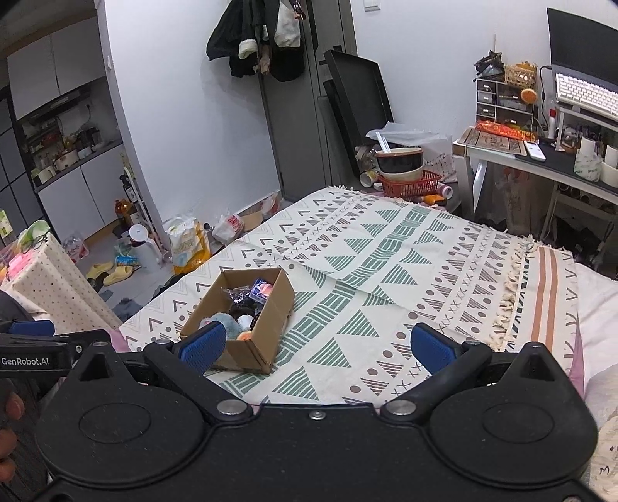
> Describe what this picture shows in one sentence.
A two-armed gripper reaches toward a bed with a patterned cover and an open cardboard box of items on it, in a cluttered room with a desk and a kitchen area behind.
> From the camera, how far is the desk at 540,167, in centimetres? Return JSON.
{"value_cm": 53.0}
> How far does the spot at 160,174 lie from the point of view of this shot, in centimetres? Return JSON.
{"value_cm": 137.1}
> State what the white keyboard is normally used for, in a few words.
Typing on a computer.
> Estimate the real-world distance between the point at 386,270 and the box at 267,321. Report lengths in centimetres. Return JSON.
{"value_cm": 29.4}
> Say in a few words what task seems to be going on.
Possibly handling items in a cardboard box.
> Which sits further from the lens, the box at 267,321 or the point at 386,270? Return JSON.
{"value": "point at 386,270"}
